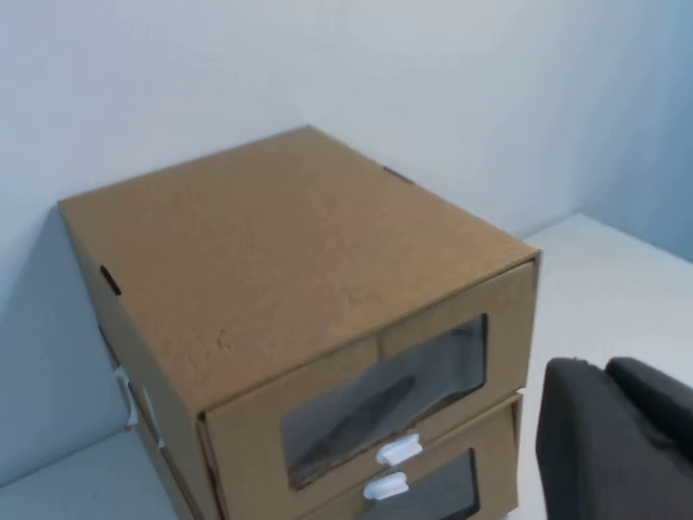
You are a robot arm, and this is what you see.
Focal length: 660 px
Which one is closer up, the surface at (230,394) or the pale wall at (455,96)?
surface at (230,394)
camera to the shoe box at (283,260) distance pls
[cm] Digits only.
48.3
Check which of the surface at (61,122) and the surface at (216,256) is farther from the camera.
surface at (61,122)
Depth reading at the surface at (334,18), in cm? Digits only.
67.0
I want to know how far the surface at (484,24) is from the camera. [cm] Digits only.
77.1
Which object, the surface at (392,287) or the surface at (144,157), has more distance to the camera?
surface at (144,157)
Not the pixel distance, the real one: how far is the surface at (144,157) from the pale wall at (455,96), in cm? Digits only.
37.9
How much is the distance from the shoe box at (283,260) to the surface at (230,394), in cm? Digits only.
13.6
